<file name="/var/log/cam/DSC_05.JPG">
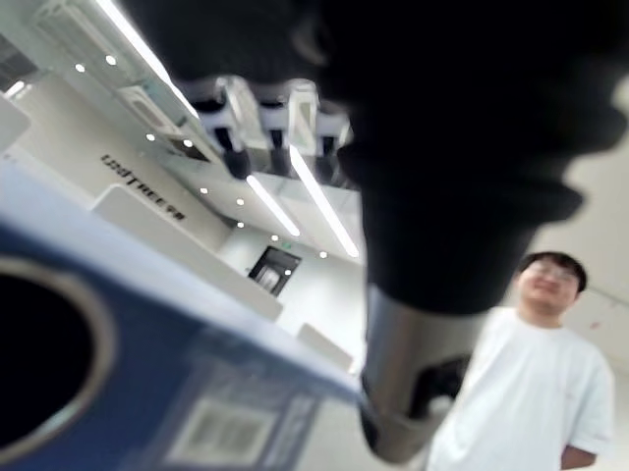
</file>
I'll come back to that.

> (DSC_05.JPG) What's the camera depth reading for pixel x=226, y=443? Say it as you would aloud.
Eleven centimetres.
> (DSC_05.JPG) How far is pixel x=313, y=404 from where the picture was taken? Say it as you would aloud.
Sixteen centimetres.
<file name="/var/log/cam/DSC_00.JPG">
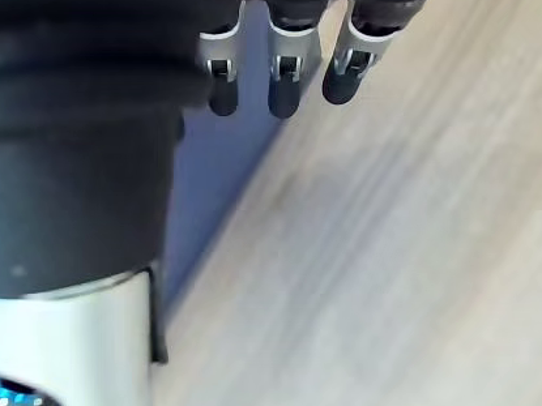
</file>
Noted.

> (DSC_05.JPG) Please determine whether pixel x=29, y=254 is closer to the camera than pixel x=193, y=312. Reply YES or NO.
YES.
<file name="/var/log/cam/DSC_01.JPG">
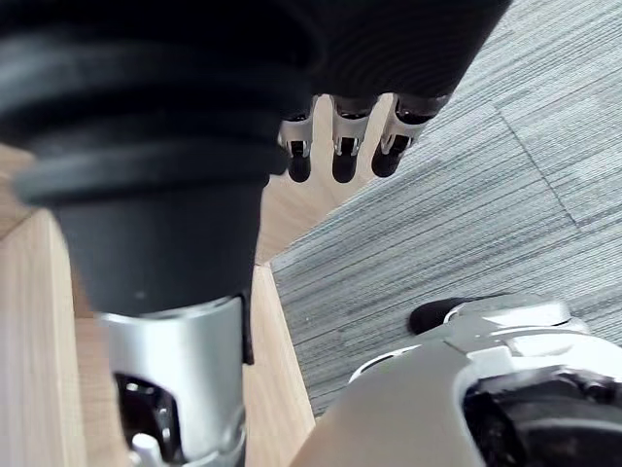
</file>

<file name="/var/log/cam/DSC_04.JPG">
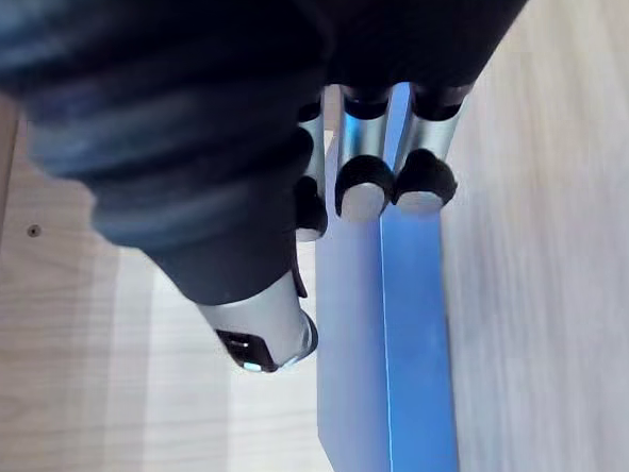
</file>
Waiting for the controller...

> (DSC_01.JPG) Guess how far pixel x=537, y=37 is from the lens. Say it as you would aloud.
Sixty-one centimetres.
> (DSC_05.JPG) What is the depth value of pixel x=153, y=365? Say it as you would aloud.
Eight centimetres.
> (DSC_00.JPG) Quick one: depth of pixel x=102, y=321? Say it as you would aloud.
Six centimetres.
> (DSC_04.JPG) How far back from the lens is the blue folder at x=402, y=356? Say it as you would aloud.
Nineteen centimetres.
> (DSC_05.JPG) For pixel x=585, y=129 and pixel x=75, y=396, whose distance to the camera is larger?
Pixel x=75, y=396.
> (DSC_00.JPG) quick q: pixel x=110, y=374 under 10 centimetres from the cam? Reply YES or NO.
YES.
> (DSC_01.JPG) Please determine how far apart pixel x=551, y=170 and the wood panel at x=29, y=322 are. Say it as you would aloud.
Eighty-two centimetres.
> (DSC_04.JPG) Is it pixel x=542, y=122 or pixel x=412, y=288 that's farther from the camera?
Pixel x=412, y=288.
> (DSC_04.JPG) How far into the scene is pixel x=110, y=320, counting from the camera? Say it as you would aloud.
Thirty-eight centimetres.
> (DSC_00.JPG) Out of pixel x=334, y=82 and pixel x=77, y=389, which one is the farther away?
Pixel x=334, y=82.
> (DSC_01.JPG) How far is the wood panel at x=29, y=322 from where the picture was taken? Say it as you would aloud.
Thirty centimetres.
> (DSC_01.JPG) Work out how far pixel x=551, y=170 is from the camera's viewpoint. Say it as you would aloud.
Fifty-five centimetres.
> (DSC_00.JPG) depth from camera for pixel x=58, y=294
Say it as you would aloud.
Six centimetres.
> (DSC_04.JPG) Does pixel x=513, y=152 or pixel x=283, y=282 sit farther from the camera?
Pixel x=513, y=152.
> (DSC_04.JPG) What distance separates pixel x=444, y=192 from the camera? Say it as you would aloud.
Eleven centimetres.
